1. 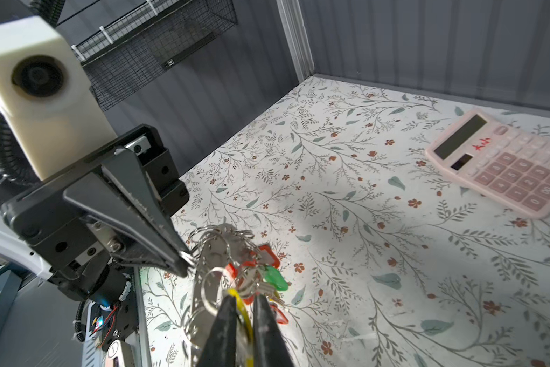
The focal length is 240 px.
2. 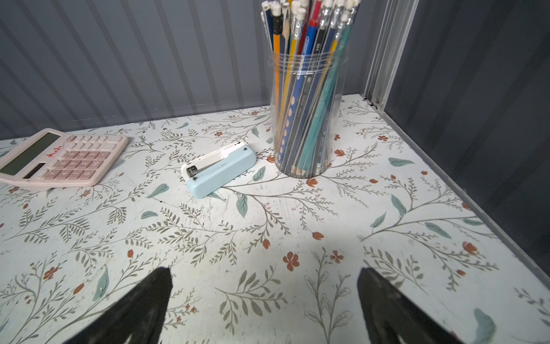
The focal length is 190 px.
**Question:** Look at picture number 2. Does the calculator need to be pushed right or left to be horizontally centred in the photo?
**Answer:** right

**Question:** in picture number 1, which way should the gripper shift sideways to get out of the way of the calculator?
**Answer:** left

